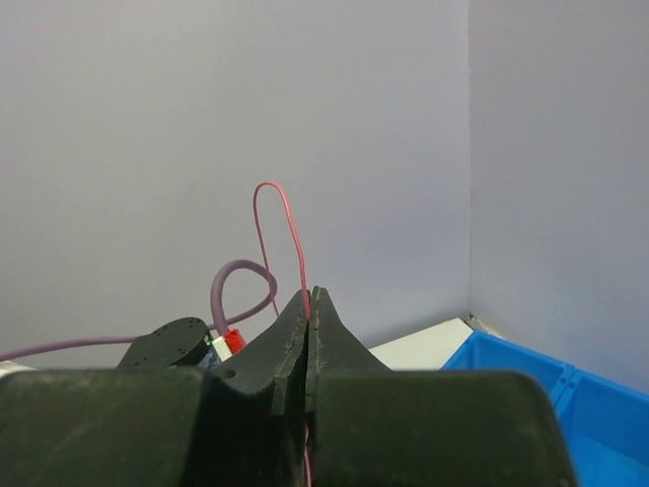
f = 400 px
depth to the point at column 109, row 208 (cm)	57.8
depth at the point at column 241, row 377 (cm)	7.0
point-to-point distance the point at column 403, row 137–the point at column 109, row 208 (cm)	48.1
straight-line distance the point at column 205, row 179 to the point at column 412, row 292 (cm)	46.7
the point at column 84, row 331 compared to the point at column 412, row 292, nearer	point at column 84, row 331
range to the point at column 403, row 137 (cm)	69.1
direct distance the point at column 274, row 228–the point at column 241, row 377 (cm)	61.4
